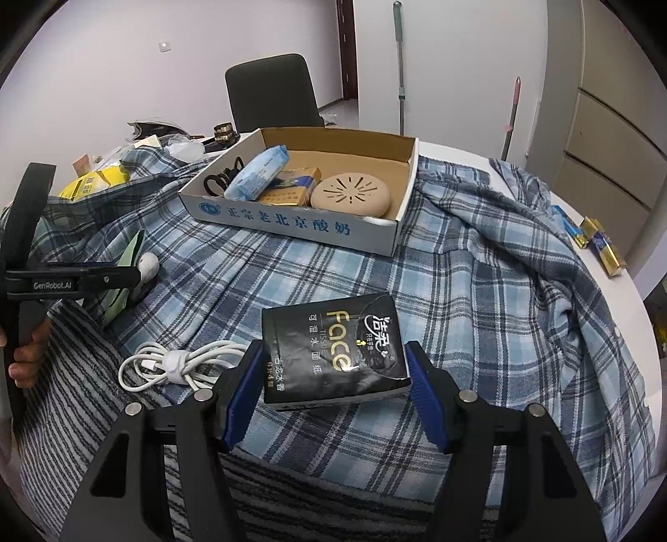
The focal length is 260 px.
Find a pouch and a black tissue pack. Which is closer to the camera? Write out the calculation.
Pouch: at (129, 254), depth ≈ 18.8 cm
Black tissue pack: at (333, 354), depth ≈ 10.4 cm
Compare the depths: 10.4 < 18.8
Closer to the camera: black tissue pack
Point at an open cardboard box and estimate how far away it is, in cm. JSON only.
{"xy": [292, 224], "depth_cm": 21.9}
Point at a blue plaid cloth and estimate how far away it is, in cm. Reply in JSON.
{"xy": [333, 274], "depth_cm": 20.5}
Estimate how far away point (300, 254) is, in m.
0.22
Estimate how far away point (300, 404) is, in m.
0.10
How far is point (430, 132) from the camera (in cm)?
111.8
